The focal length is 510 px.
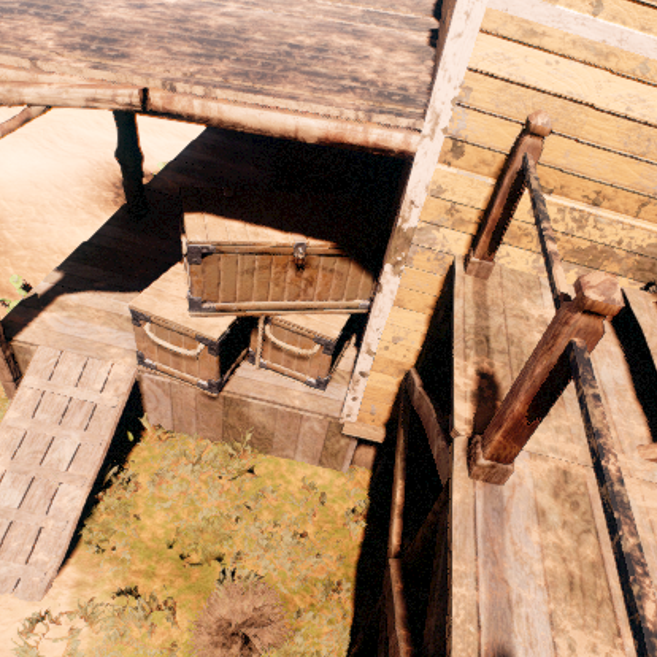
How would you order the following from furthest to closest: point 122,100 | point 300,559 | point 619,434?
1. point 300,559
2. point 122,100
3. point 619,434

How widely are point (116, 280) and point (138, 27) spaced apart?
3008 millimetres

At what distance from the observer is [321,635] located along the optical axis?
479cm

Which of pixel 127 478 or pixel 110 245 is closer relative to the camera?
pixel 127 478

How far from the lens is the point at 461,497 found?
7.68 feet

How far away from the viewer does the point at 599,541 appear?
226 centimetres

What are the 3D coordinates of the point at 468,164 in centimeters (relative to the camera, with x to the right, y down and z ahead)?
(104, -118, 376)

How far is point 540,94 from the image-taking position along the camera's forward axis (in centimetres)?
340

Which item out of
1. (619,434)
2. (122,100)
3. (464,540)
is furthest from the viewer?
(122,100)

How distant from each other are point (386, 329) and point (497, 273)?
122 centimetres

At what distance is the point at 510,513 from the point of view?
2310 millimetres

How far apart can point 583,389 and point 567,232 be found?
2.63 meters

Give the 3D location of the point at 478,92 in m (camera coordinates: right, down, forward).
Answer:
(1.01, -1.54, 3.47)

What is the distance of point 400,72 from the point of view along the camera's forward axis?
463cm

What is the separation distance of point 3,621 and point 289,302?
3.93 metres

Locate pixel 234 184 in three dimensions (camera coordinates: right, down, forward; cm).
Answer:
(-161, -246, 945)

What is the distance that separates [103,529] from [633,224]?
223 inches

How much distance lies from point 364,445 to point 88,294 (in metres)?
3.87

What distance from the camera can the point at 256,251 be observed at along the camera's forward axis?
5003 millimetres

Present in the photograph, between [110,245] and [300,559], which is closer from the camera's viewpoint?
[300,559]

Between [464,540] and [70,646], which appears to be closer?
[464,540]

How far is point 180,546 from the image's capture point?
5.31 meters

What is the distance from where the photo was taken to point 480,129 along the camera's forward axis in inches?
142
